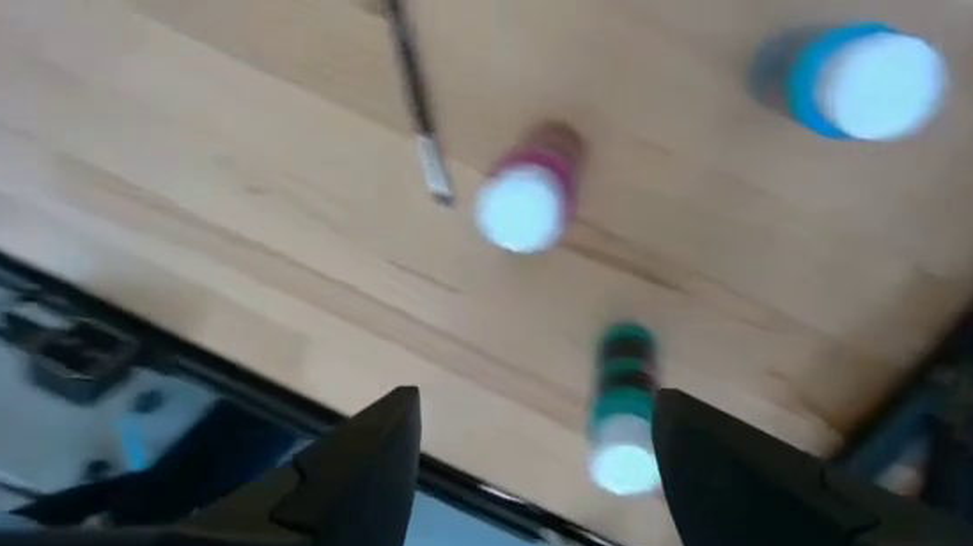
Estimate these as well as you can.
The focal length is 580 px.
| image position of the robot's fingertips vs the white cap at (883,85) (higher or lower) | lower |
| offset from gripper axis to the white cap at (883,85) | right: 0.096 meters / up: 0.059 meters |
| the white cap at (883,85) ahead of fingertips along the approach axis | 0.070 meters |
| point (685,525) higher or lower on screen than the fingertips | lower |
